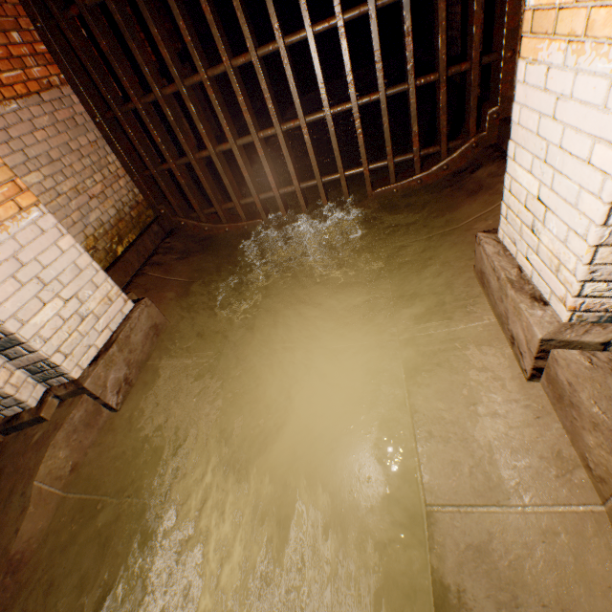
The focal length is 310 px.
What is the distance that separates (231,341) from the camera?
121 inches

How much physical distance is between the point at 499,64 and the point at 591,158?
8.92 feet

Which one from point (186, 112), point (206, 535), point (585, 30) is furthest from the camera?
point (186, 112)

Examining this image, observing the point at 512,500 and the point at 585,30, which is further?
the point at 512,500

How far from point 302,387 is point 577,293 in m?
1.78

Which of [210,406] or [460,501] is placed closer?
[460,501]

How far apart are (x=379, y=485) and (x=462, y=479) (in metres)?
0.46

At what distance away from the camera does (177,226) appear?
4578 mm

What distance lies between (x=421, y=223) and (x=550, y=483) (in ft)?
8.39

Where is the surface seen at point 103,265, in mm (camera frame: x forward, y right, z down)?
(3553, -2348, -472)

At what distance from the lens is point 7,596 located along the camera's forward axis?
1719 mm

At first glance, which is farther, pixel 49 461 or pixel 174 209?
pixel 174 209

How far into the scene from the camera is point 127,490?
2.08m

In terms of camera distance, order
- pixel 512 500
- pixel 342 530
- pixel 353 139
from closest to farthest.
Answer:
pixel 512 500 → pixel 342 530 → pixel 353 139

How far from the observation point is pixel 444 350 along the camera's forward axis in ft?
6.96

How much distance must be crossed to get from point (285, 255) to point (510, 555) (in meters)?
3.38

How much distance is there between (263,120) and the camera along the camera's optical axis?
9.27 m

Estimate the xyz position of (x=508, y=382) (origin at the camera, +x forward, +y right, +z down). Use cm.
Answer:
(179, 119, 45)

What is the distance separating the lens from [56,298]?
2348 millimetres

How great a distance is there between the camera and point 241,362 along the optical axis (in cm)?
283

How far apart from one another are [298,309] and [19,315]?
7.08 feet

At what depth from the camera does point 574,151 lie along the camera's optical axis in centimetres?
123

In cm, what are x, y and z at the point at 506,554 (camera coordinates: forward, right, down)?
(132, 86, 107)
